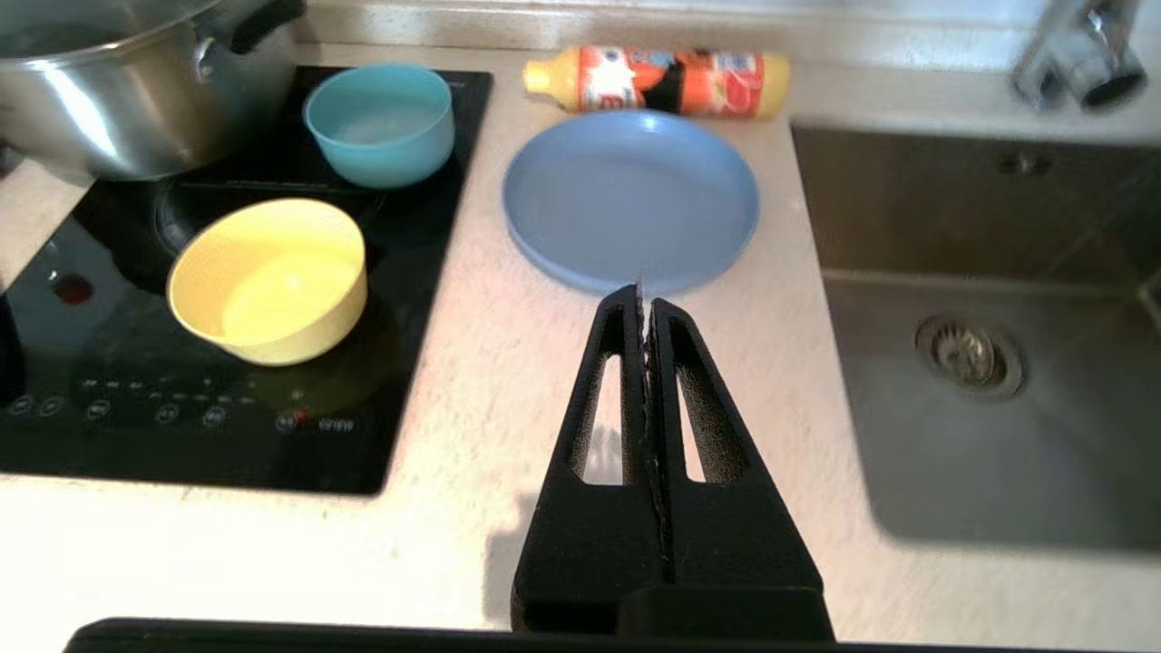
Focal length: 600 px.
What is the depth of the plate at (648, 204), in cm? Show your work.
Real span ≈ 19.9 cm
Opposite edges: (504, 204), (758, 204)
Apparent span = 758 − 504 = 254 px
Depth = focal length × real span / apparent span = 600 × 19.9 / 254 = 47.0 cm
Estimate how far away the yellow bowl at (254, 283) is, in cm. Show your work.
Real span ≈ 12.9 cm
Opposite edges: (167, 288), (366, 277)
Apparent span = √((366 − 167)² + (288 − 277)²) = 199 px
Depth = focal length × real span / apparent span = 600 × 12.9 / 199 = 38.9 cm
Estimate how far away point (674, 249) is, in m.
0.461
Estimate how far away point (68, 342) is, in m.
0.405
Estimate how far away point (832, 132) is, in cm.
58.4
